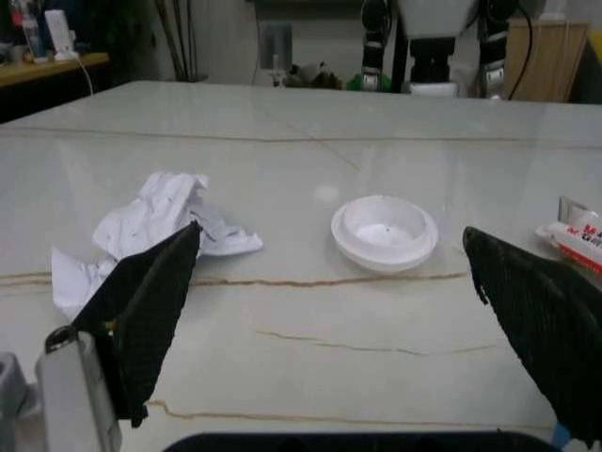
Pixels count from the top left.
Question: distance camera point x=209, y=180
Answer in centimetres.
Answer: 39.8 centimetres

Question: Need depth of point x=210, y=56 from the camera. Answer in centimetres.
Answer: 251.9 centimetres

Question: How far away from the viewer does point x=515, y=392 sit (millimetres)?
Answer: 179 millimetres

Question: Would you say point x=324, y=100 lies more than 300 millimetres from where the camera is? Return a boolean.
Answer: true

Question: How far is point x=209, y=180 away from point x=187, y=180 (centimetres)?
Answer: 14.4 centimetres

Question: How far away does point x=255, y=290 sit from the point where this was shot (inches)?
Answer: 9.8 inches

